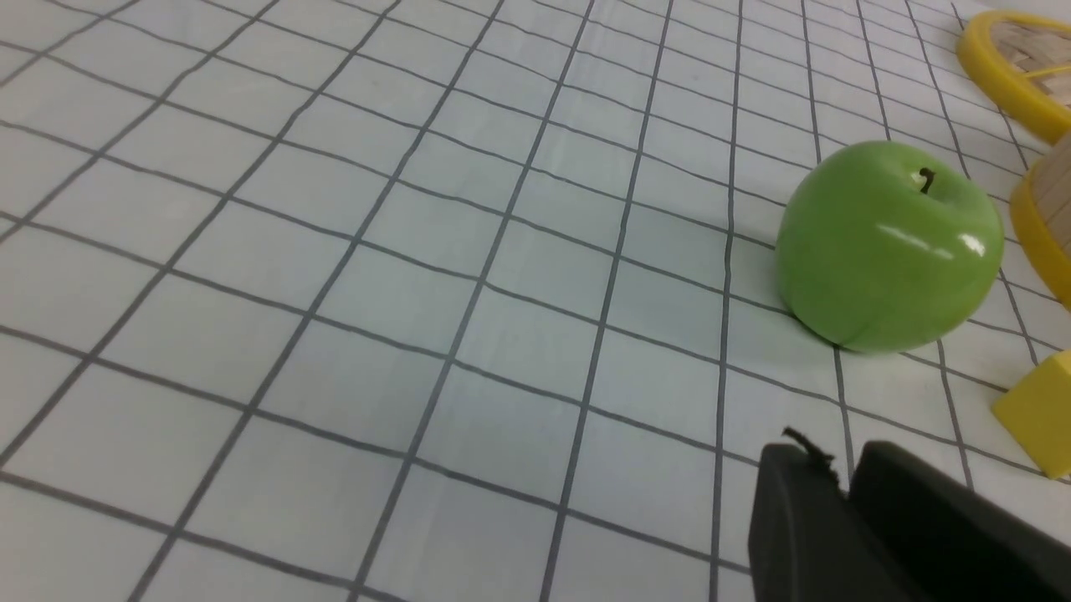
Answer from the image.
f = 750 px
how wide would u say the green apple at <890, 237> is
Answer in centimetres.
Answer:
7.5
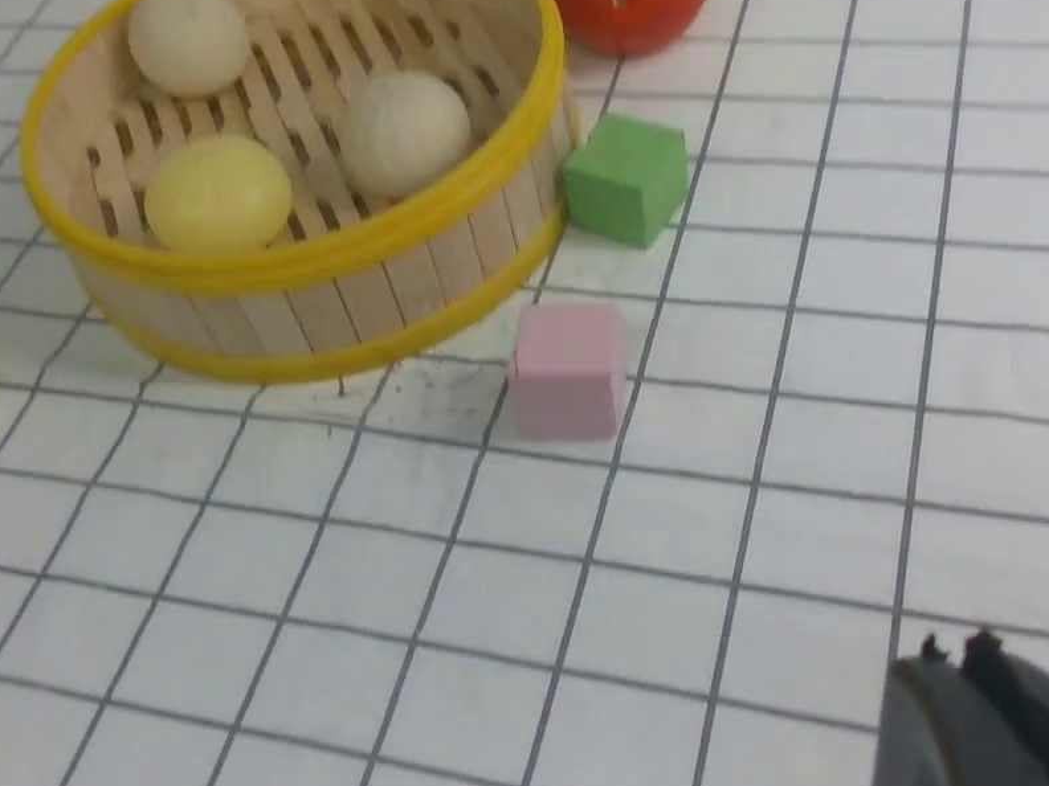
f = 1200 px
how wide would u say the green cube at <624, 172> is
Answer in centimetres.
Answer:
5.0
